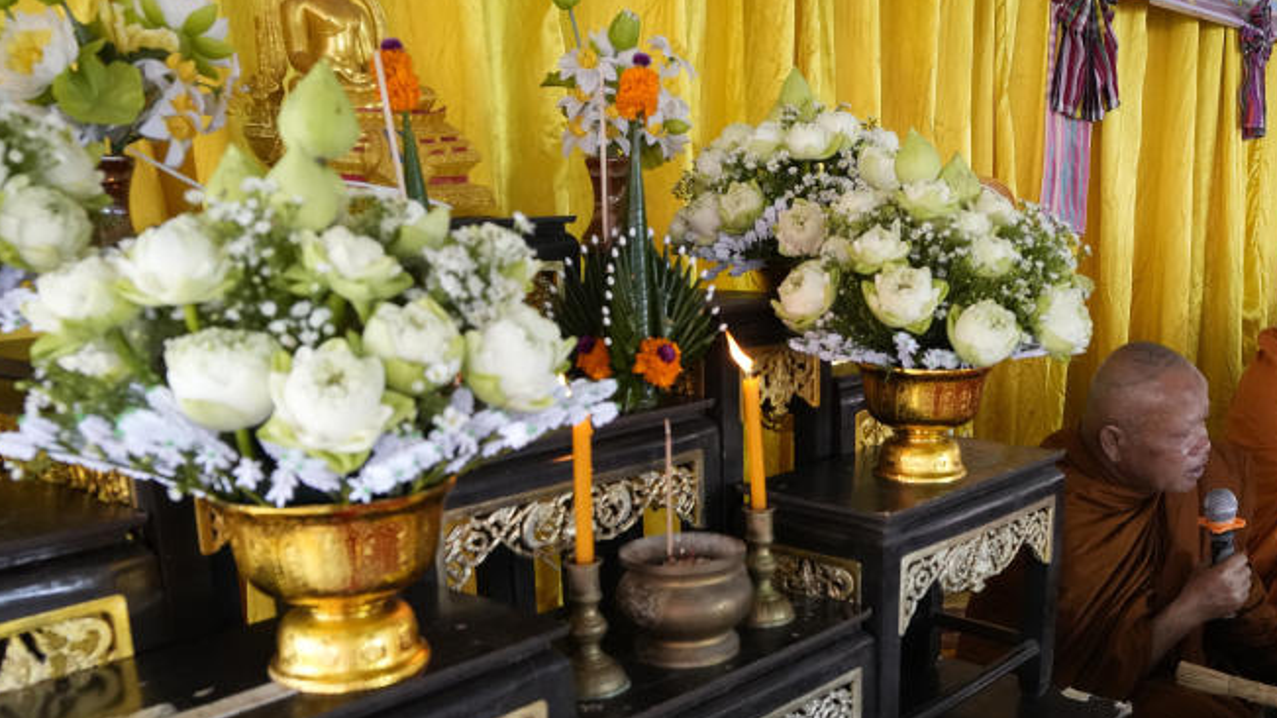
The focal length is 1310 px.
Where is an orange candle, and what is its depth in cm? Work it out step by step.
Position in the image: (752, 426)
Edge pixels: (734, 338), (760, 511)
Span in the image = sqrt((760 - 734)^2 + (511 - 338)^2) = 175 px
Real span ≈ 18.1 cm
Depth = focal length * real span / span in the image = 1310 * 18.1 / 175 = 135.5 cm
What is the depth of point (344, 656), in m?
1.001
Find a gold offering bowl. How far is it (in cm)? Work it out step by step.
Position in the image: (340, 585)
Edge pixels: (305, 507), (385, 685)
Span in the image = sqrt((385 - 305)^2 + (685 - 507)^2) = 195 px
Real span ≈ 14.7 cm
Depth = focal length * real span / span in the image = 1310 * 14.7 / 195 = 98.8 cm
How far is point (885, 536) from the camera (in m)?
1.447
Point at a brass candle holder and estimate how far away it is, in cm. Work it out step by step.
Position in the image: (589, 638)
Edge pixels: (575, 562), (601, 699)
Span in the image = sqrt((601 - 575)^2 + (699 - 562)^2) = 139 px
Real span ≈ 13.0 cm
Depth = focal length * real span / span in the image = 1310 * 13.0 / 139 = 122.5 cm
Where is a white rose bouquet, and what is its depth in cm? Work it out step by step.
Position in the image: (299, 342)
Edge pixels: (34, 354), (558, 330)
Span in the image = sqrt((558 - 34)^2 + (354 - 330)^2) = 525 px
Real span ≈ 35.5 cm
Depth = focal length * real span / span in the image = 1310 * 35.5 / 525 = 88.6 cm
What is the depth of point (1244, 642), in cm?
246.6
